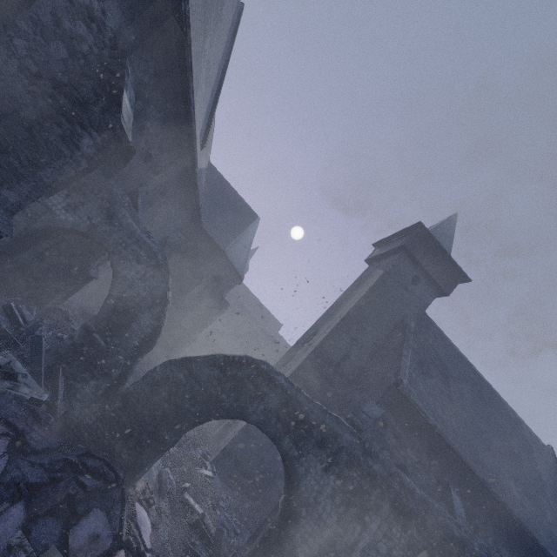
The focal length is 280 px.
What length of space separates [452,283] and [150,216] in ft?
52.2

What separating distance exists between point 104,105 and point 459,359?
19.3 m

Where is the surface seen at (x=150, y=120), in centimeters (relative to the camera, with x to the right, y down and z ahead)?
(-339, -418, 736)

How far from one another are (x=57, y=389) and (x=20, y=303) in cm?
335

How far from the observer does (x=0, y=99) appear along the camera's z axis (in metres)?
4.60

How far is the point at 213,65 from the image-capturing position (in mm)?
9594

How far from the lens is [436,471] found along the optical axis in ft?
35.1

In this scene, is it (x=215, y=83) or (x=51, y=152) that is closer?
(x=51, y=152)

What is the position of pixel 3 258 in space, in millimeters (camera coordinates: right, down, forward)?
(-7190, -536, 7293)

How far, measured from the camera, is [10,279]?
8.07 meters

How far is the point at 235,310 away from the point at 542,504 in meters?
30.7

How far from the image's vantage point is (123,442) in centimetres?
554

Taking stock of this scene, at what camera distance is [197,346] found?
3066 cm

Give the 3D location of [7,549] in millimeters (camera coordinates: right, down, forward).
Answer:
(-3019, 3019, 3102)

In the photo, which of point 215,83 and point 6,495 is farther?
point 215,83

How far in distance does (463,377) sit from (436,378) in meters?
3.38

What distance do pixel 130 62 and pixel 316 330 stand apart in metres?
12.9

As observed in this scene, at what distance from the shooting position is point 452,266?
50.9 ft

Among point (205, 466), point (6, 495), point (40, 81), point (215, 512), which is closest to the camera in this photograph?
point (6, 495)

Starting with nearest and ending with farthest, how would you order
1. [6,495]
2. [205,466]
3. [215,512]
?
[6,495] → [215,512] → [205,466]

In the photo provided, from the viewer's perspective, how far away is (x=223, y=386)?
6.05 m

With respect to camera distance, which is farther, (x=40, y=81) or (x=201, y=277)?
(x=201, y=277)

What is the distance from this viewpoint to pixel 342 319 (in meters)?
13.5
